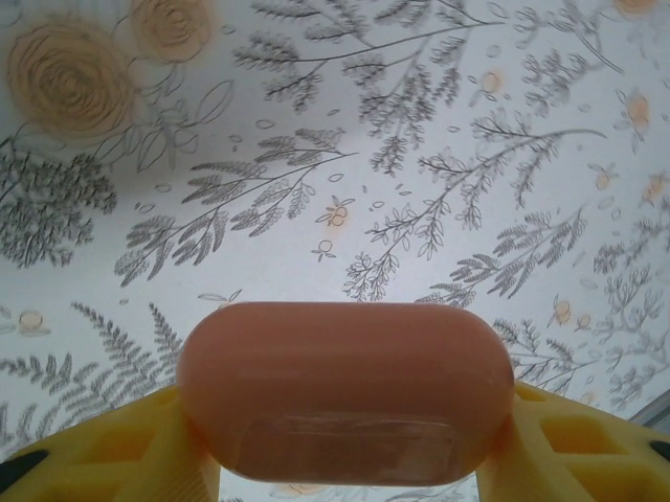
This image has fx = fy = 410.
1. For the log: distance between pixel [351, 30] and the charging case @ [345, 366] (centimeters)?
15.2 centimeters
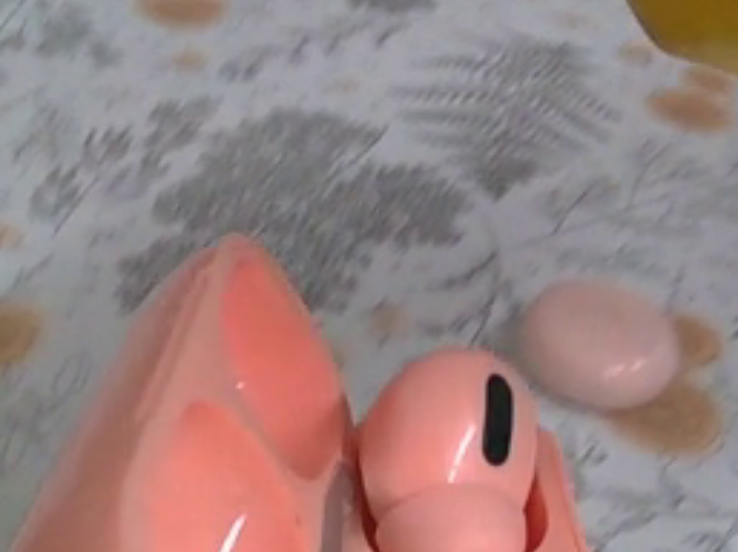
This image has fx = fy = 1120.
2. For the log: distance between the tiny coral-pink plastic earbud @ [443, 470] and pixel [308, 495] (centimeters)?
1.1 centimeters
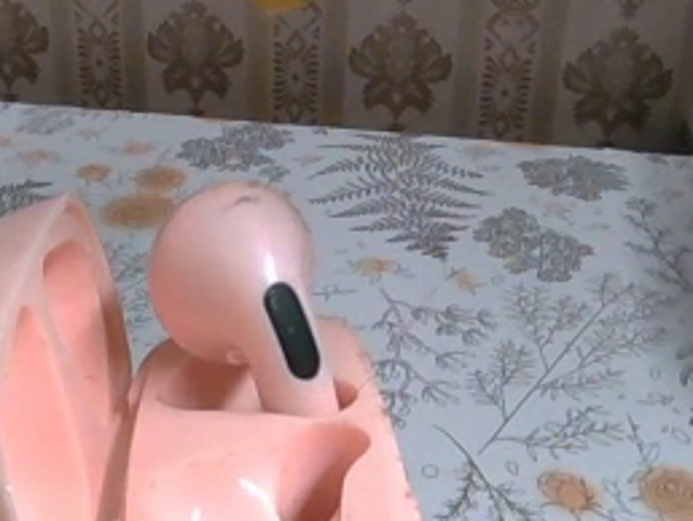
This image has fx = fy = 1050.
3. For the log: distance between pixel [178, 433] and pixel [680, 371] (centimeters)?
40.1 centimeters
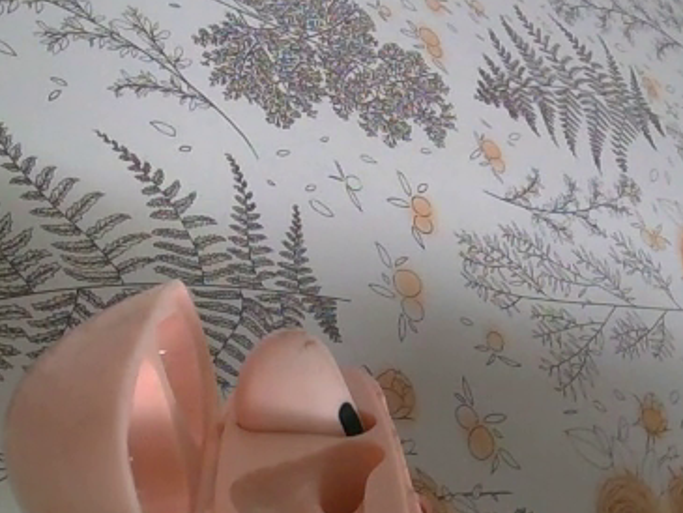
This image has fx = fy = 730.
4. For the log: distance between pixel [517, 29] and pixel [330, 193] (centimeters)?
18.5 centimeters
